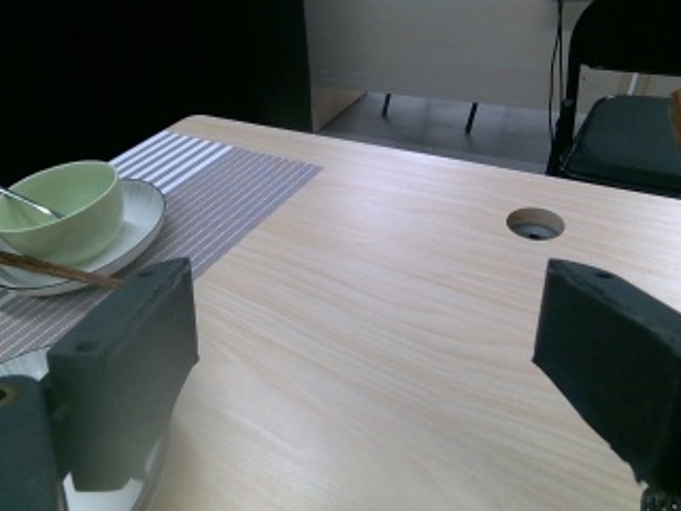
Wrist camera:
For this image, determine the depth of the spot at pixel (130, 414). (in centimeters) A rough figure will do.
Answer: 7 centimeters.
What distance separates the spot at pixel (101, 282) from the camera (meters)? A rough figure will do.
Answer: 0.41 meters.
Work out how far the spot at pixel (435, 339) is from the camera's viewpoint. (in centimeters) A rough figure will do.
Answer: 34 centimeters.
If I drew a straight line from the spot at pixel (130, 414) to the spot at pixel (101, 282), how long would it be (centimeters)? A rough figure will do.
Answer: 38 centimeters.
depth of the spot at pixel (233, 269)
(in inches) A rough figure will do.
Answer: 17 inches.
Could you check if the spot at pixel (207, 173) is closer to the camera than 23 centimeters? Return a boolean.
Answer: False
